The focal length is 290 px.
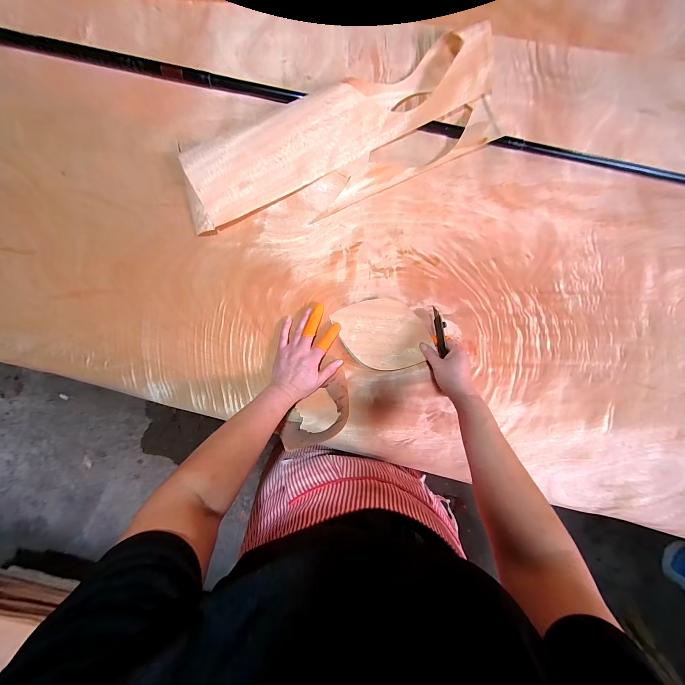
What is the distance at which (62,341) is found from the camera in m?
0.482

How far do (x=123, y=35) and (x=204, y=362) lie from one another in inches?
20.09

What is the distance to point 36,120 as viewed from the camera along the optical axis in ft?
1.418

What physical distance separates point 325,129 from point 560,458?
0.705 m

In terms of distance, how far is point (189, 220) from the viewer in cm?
47.2

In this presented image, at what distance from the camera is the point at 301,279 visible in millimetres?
493

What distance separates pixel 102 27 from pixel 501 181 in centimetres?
66.6

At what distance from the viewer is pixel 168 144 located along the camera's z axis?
0.457 m

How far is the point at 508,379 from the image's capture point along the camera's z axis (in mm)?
531

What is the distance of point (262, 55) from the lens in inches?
18.10

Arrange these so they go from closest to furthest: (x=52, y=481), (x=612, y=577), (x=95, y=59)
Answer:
1. (x=95, y=59)
2. (x=52, y=481)
3. (x=612, y=577)

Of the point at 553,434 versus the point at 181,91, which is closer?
the point at 181,91

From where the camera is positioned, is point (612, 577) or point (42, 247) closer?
point (42, 247)

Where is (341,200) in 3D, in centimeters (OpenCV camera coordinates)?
(-0.2, -24.0, 48.9)

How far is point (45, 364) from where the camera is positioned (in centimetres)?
48.7

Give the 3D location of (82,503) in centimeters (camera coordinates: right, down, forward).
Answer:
(-108.2, 67.1, 121.0)

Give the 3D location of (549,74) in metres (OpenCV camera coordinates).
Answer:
(0.357, -0.462, 0.502)

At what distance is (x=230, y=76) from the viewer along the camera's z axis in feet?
1.502

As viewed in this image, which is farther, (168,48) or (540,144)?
(540,144)

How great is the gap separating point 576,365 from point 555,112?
1.469 ft

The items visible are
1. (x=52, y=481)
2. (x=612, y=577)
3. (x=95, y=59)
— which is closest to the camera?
(x=95, y=59)

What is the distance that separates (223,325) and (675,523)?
3.090 feet

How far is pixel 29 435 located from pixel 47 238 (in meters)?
1.172
